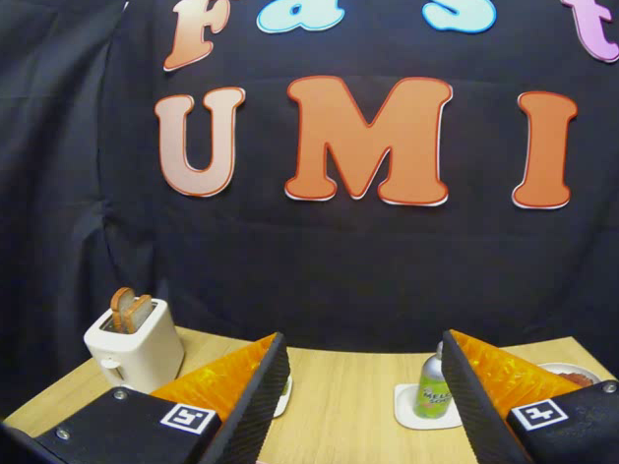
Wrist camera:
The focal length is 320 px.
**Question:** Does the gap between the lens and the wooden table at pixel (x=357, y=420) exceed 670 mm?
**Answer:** no

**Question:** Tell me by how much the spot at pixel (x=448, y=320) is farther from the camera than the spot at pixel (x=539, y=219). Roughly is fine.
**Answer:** That's about 132 mm.

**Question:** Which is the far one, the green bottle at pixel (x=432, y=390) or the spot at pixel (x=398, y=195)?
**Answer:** I think the spot at pixel (x=398, y=195).

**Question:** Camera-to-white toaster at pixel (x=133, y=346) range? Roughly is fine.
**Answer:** The camera is 442 mm from the white toaster at pixel (x=133, y=346).

